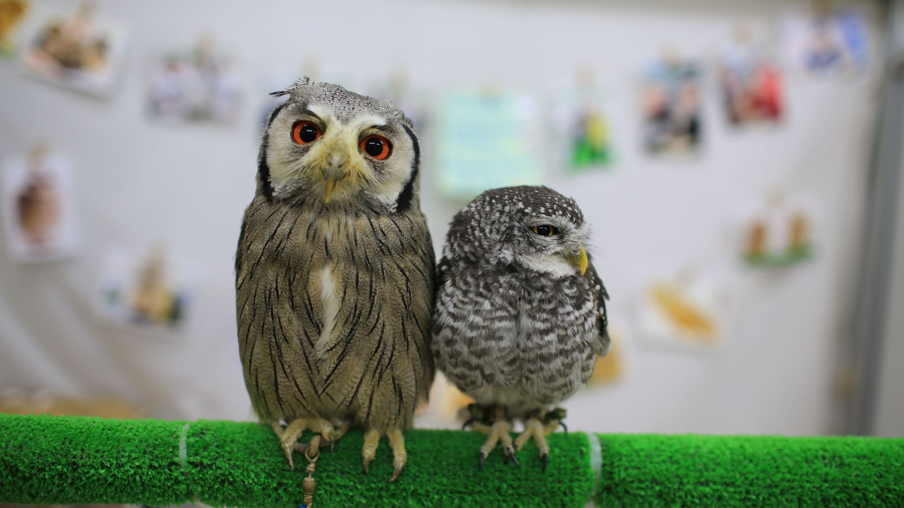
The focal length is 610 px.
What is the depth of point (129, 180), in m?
0.774
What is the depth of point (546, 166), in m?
0.814
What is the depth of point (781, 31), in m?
0.802
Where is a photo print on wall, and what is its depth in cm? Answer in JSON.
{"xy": [672, 108], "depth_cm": 80.0}
